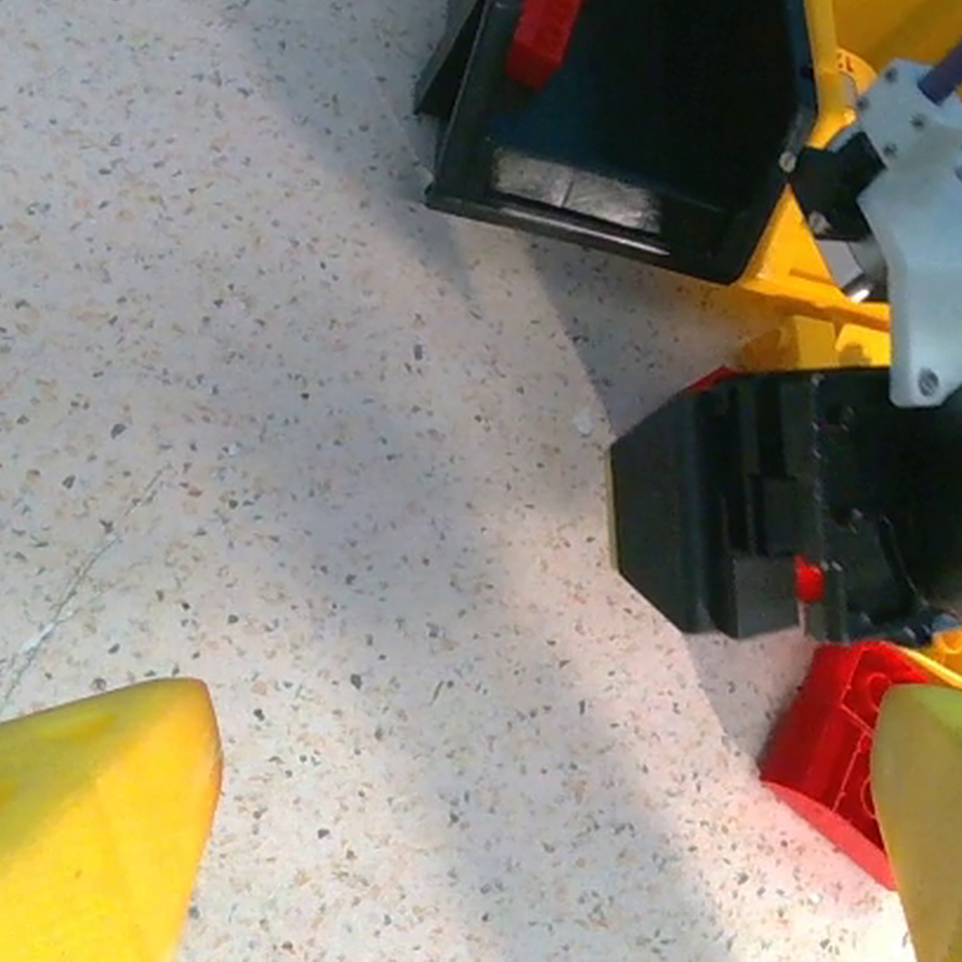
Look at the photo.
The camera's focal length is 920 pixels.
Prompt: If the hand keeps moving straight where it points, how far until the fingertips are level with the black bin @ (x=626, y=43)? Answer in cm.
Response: about 35.0 cm

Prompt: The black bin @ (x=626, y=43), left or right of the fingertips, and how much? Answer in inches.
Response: right: 1.3 in

